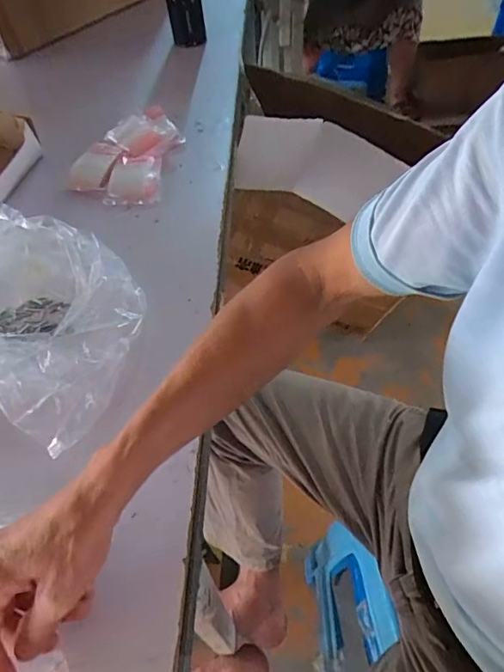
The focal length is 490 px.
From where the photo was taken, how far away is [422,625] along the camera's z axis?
431 millimetres

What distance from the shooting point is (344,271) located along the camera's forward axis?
383 mm

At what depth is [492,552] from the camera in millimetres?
321

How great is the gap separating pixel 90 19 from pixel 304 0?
1.084 meters

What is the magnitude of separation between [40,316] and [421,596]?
487mm

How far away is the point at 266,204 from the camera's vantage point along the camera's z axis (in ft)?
3.557

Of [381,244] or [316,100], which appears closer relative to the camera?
[381,244]

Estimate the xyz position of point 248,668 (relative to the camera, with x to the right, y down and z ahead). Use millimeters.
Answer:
(-5, 541, 790)

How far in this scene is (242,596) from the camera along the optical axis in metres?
0.814

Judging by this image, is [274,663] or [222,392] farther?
[274,663]

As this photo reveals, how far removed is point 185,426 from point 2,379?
22.3 centimetres

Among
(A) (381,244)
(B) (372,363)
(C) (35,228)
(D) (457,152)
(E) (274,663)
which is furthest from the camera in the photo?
(B) (372,363)

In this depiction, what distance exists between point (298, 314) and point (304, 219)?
31.03 inches

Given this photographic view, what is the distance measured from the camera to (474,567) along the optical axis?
0.341 m

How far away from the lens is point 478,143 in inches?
11.11

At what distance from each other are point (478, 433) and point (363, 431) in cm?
26.4

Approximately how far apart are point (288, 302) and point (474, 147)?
16.4 cm

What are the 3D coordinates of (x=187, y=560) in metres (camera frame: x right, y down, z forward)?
(-0.052, 0.180, 0.388)

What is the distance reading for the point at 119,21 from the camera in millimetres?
1230

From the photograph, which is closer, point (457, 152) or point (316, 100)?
point (457, 152)

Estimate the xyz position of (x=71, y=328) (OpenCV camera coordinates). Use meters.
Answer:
(-0.184, -0.007, 0.496)

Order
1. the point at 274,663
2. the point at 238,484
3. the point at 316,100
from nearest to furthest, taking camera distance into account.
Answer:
the point at 238,484
the point at 274,663
the point at 316,100

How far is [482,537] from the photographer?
0.329 metres
